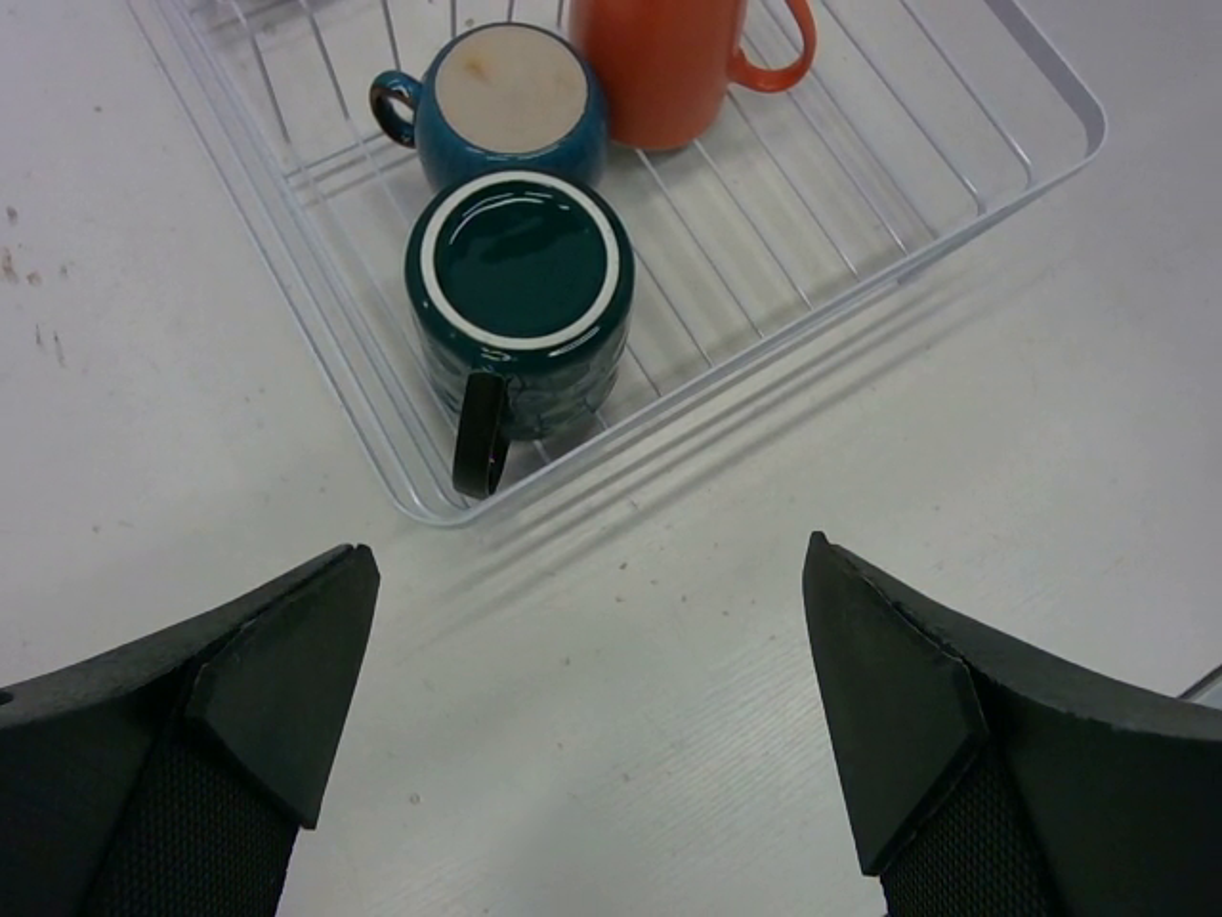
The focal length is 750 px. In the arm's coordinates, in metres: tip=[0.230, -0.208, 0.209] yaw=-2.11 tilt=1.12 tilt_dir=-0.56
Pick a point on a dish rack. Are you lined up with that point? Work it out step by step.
Dish rack: pixel (936, 115)
Where the gripper would land, going straight down: (578, 638)
Offset right in the image ≈ 0.196 m
Offset up in the image ≈ 0.288 m
Image right, in the arm's axes = (cos(yaw), sin(yaw)) = (cos(-2.11), sin(-2.11)) = (-0.513, -0.858)
Image up, in the arm's axes = (-sin(yaw), cos(yaw)) = (0.858, -0.513)
Move = offset right × image right + offset up × image up = 0.196 × (-0.513, -0.858) + 0.288 × (0.858, -0.513) = (0.147, -0.316) m
Target = tip + move = (0.230, -0.208) + (0.147, -0.316) = (0.377, -0.524) m
Distance to move = √(0.147² + (-0.316)²) = 0.349 m
Lined up (within 0.02 m)? 0.349 ≥ 0.02, so no
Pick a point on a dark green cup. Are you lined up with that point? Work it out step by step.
Dark green cup: pixel (520, 256)
Where the gripper would land, going straight down: (578, 638)
Offset right in the image ≈ -0.024 m
Offset up in the image ≈ 0.126 m
Image right, in the arm's axes = (cos(yaw), sin(yaw)) = (cos(-2.11), sin(-2.11)) = (-0.513, -0.858)
Image up, in the arm's axes = (-sin(yaw), cos(yaw)) = (0.858, -0.513)
Move = offset right × image right + offset up × image up = -0.024 × (-0.513, -0.858) + 0.126 × (0.858, -0.513) = (0.120, -0.044) m
Target = tip + move = (0.230, -0.208) + (0.120, -0.044) = (0.350, -0.252) m
Distance to move = √(0.120² + (-0.044)²) = 0.128 m
Lined up (within 0.02 m)? 0.128 ≥ 0.02, so no
